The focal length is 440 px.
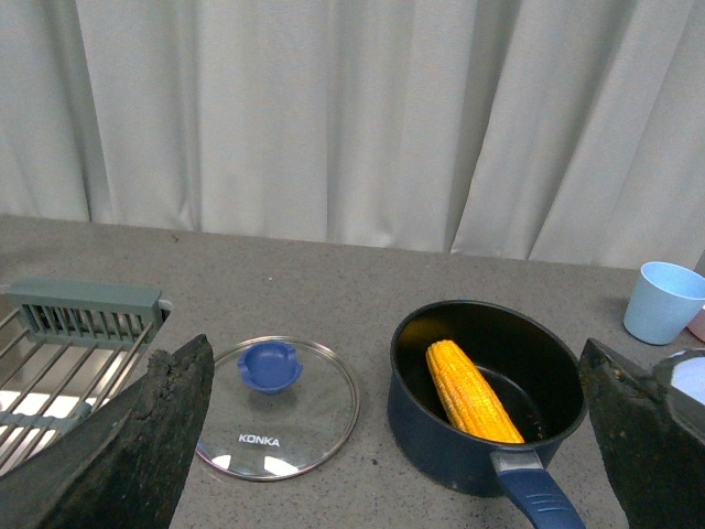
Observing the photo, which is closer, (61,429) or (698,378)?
(61,429)

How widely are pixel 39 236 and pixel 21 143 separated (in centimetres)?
13.9

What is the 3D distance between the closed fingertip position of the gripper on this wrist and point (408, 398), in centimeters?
27.1

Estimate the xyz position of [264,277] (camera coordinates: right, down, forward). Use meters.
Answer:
(-0.124, 0.007, 0.625)

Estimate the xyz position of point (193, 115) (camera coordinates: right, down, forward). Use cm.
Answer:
(-22.5, -22.3, 62.1)

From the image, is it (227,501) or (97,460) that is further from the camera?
(227,501)

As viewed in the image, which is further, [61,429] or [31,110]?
[31,110]

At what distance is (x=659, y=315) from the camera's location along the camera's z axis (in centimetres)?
52.9

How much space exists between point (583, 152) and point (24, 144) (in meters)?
0.802

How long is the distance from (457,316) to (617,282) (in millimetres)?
367

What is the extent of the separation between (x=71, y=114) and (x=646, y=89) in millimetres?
784

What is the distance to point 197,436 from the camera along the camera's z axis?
0.300 ft

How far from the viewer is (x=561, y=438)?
0.326 meters

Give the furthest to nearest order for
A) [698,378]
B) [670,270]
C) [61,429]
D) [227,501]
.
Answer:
[670,270] > [698,378] > [61,429] > [227,501]

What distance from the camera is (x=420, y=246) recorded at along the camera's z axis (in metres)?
0.705

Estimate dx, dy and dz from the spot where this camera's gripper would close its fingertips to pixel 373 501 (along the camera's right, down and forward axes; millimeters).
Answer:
(8, 173, 262)

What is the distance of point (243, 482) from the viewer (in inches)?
14.62

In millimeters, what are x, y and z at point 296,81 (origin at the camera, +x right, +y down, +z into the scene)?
(-72, -249, 570)

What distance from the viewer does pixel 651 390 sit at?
0.258 ft

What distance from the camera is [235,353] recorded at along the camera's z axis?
49.4 centimetres

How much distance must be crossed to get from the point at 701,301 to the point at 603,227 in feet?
0.626

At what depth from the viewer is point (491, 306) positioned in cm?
44.8

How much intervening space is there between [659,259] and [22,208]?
3.419 feet

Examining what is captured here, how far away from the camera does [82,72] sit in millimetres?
605

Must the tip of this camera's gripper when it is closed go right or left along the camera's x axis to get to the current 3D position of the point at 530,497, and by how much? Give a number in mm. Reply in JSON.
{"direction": "right", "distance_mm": 106}

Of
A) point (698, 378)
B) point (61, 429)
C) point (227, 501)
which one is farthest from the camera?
point (698, 378)

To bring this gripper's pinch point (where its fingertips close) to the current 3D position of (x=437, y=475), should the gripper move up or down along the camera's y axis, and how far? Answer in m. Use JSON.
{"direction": "down", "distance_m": 0.154}
